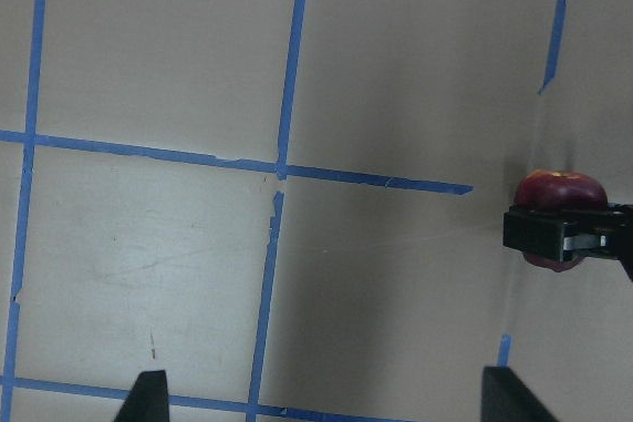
Question: What left-right shift would put the TCP in line with the red apple at (558, 191), in mm?
Answer: 215 mm to the right

Question: Suppose you drive the end effector forward by 400 mm. Would you still come up short of the red apple at (558, 191)?
Answer: Nope

